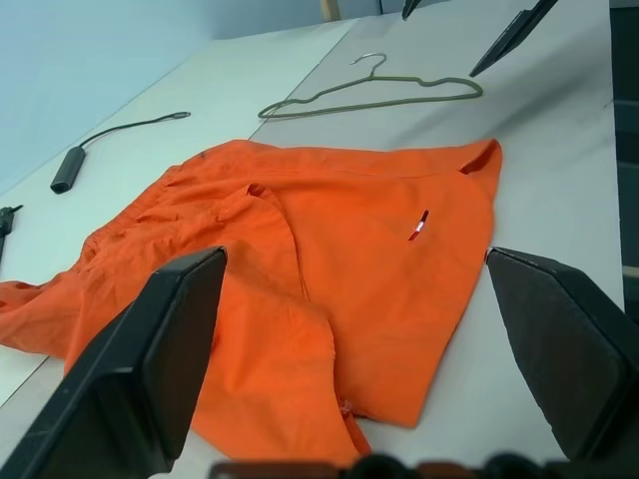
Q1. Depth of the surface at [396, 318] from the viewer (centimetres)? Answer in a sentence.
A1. The surface at [396, 318] appears at a camera distance of 24.0 cm.

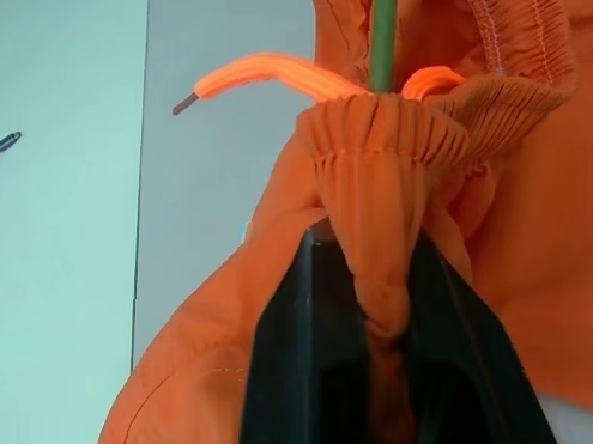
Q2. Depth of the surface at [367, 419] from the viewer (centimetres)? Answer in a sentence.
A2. The surface at [367, 419] appears at a camera distance of 6.1 cm.

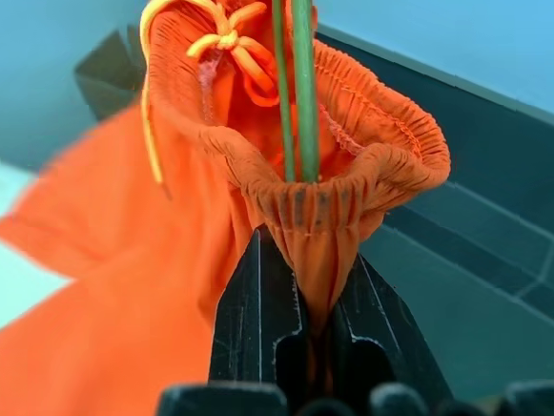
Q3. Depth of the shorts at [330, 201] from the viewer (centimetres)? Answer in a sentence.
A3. The shorts at [330, 201] appears at a camera distance of 6.3 cm.

